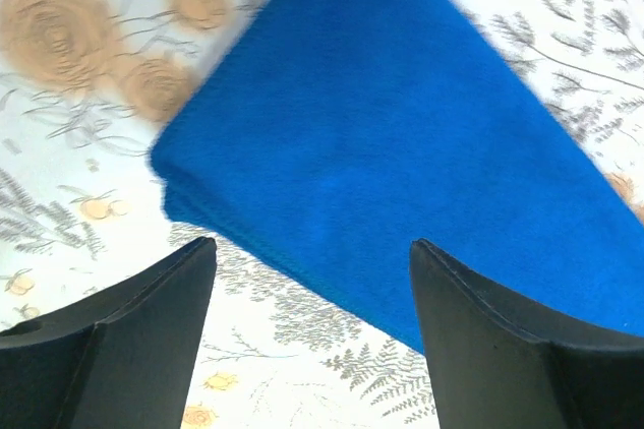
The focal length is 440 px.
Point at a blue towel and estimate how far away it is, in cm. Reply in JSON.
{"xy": [363, 138], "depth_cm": 20.4}
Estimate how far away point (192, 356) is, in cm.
12.5
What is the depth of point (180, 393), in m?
0.114
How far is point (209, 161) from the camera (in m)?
0.199
